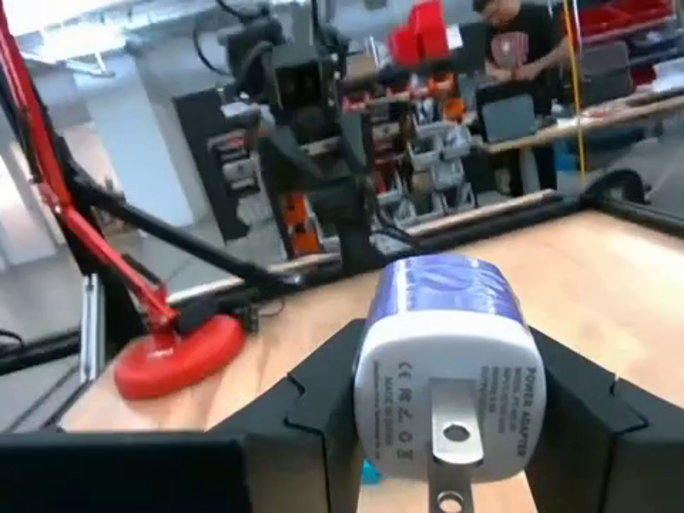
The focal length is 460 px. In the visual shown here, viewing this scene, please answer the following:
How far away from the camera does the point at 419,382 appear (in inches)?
2.76

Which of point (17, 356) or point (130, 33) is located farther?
point (130, 33)

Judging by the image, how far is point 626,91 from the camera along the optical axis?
2712 millimetres

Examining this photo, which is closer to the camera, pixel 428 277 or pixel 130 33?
pixel 428 277

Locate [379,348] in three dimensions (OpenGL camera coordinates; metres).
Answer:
(0.006, -0.014, -0.070)

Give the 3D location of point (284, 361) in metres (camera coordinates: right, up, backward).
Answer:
(-0.060, -0.111, -0.499)

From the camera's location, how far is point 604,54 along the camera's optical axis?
2.920 meters

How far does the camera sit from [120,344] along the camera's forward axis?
68.8 centimetres

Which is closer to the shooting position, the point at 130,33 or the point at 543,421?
the point at 543,421

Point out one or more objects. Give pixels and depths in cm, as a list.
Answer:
- blue-and-white power adapter (446, 361): 6.9 cm

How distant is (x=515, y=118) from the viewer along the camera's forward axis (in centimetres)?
218.7

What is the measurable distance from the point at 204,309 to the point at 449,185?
193.2 centimetres

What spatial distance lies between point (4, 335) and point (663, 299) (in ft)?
2.931

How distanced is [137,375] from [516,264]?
1.499ft

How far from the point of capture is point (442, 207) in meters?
2.373

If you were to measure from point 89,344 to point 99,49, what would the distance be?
16.483 ft

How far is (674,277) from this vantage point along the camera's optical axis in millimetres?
421

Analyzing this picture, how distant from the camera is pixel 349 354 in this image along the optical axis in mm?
85
